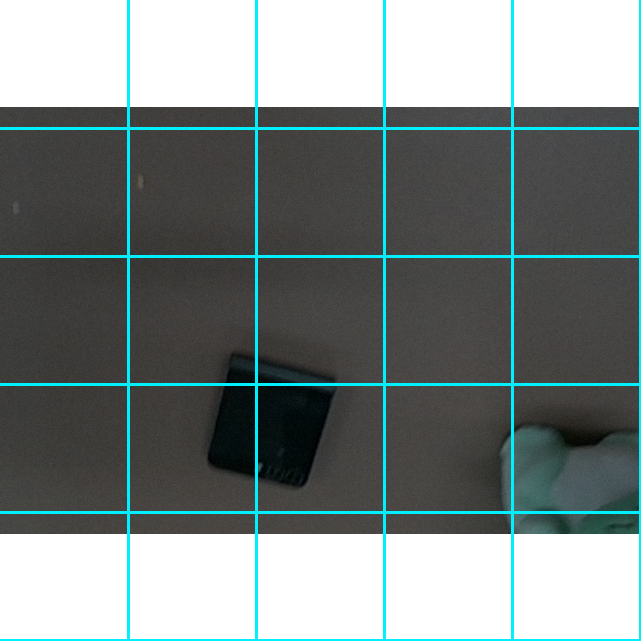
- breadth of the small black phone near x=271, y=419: 7 cm
